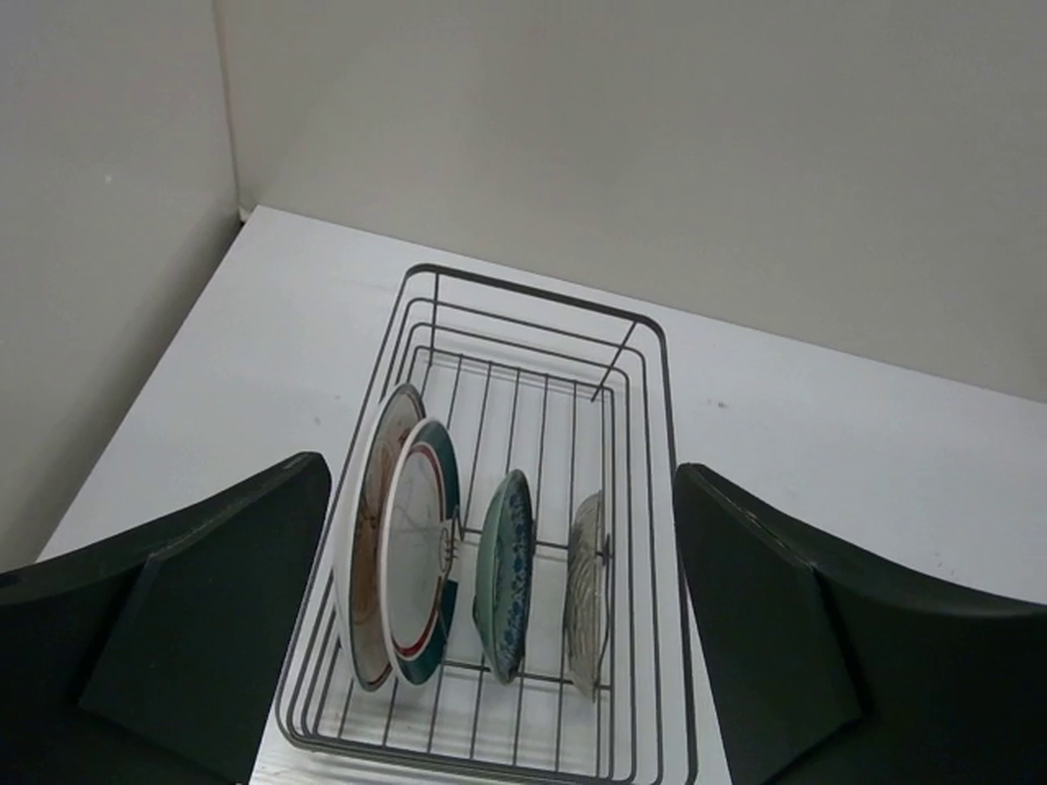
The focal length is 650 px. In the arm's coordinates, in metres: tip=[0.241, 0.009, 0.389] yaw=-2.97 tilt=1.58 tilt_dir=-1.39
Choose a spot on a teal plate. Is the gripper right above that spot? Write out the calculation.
Teal plate: at (499, 604)
Going straight down, the gripper lands at: (381, 765)
Offset right in the picture: about 0.061 m
Offset up in the picture: about 0.088 m
Picture right, in the arm's axes = (cos(yaw), sin(yaw)) = (cos(-2.97), sin(-2.97)) = (-0.985, -0.171)
Picture up, in the arm's axes = (-sin(yaw), cos(yaw)) = (0.171, -0.985)
Move = offset right * picture right + offset up * picture up = 0.061 * (-0.985, -0.171) + 0.088 * (0.171, -0.985) = (-0.045, -0.097) m
Goal = tip + move = (0.241, 0.009) + (-0.045, -0.097) = (0.196, -0.088) m
Length of the move = sqrt((-0.045)^2 + (-0.097)^2) = 0.107 m
Lined up (within 0.02 m)? 0.107 >= 0.02, so no
